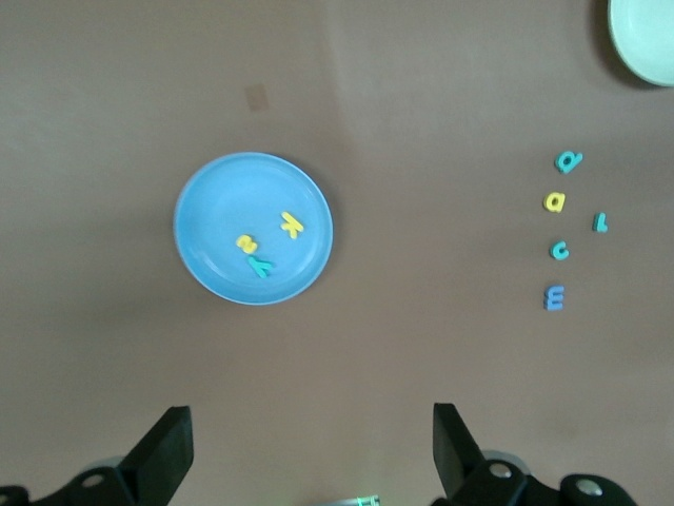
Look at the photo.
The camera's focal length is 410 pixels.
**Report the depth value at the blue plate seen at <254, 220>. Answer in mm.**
534 mm, roughly.

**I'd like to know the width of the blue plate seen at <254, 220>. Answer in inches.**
I'd put it at 7.8 in.

